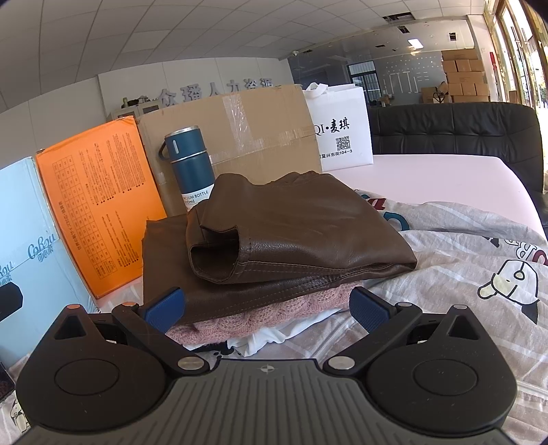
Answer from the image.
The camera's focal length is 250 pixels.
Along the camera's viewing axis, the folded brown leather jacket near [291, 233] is 6.5 inches out.
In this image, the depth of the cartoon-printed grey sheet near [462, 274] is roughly 7.2 inches.
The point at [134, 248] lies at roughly 17.0 inches from the camera.
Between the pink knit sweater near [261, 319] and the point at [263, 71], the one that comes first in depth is the pink knit sweater near [261, 319].
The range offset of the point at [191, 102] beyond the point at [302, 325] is 9.2 inches.
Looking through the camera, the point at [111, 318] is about 3.2 inches away.
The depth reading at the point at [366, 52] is 199.8 inches.
